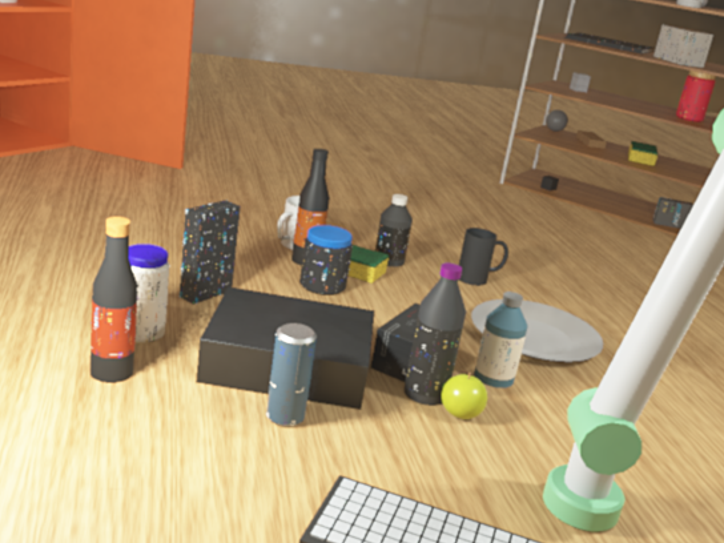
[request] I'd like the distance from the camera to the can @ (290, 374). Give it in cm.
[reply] 109.2
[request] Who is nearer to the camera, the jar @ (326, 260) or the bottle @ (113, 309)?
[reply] bottle
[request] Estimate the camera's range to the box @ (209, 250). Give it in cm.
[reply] 140.7
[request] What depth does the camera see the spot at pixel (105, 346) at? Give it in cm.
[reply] 113.8
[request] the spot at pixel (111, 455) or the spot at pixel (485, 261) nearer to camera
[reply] spot at pixel (111, 455)
